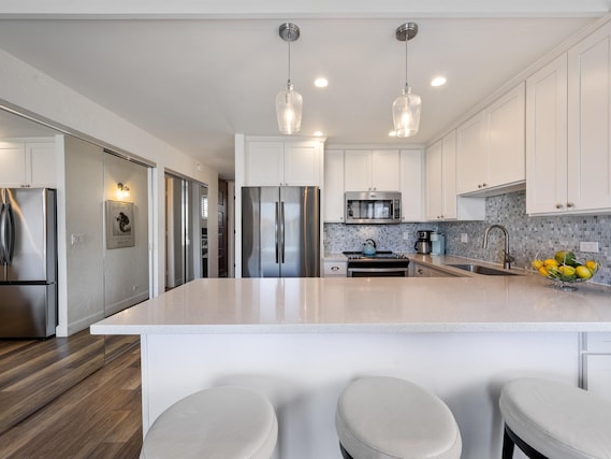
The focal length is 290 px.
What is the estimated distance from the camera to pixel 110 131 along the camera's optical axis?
2876 millimetres

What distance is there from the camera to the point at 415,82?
2195 mm

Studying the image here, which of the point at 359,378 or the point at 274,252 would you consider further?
the point at 274,252

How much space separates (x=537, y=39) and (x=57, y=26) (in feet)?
9.09

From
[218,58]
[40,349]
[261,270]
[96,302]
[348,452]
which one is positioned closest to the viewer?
[348,452]

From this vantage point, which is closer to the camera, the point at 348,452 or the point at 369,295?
the point at 348,452

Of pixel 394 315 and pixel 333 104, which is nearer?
pixel 394 315

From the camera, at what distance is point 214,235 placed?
19.2 ft

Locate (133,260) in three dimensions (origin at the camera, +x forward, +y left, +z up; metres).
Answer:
(3.39, 2.00, -0.36)

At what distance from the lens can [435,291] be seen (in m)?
1.48

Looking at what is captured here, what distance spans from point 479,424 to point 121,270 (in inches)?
135

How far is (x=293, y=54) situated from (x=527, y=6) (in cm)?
127

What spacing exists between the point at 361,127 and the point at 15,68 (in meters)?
2.83

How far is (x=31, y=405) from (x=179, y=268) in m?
2.86

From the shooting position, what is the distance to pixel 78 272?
8.51ft

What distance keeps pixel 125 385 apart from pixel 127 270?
1386mm

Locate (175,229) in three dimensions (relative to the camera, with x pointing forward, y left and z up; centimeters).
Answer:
(478, 213, 0)

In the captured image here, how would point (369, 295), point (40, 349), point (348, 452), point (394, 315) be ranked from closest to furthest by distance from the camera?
1. point (348, 452)
2. point (394, 315)
3. point (369, 295)
4. point (40, 349)

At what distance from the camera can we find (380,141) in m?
3.70

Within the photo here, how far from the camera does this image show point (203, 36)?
5.57ft

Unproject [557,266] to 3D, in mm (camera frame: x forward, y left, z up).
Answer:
(1499, -1341, -194)

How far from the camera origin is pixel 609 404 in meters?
0.89

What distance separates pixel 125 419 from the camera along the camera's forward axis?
1.89 m
